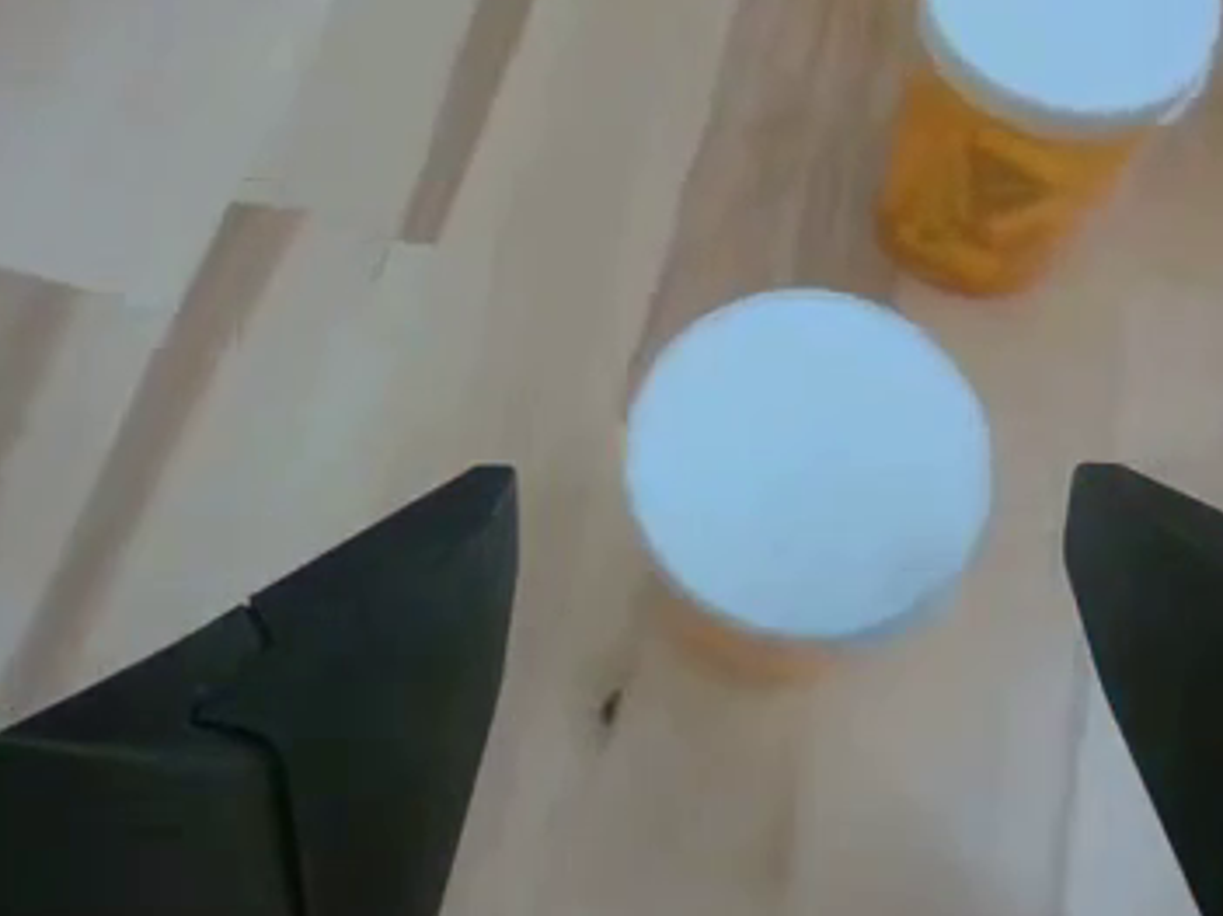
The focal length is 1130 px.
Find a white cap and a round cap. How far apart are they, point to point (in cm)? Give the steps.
White cap: at (810, 440), depth ≈ 13.8 cm
Round cap: at (1074, 8), depth ≈ 16.8 cm
Difference in the image plane ≈ 7.5 cm
Depth difference = 16.8 − 13.8 = 3.0 cm
Straight-line distance = √(difference in the image plane² + depth difference²) = √(7.5² + 3.0²) = 8.1 cm
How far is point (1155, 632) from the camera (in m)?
0.089
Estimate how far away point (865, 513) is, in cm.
13.3
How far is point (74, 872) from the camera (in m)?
0.044
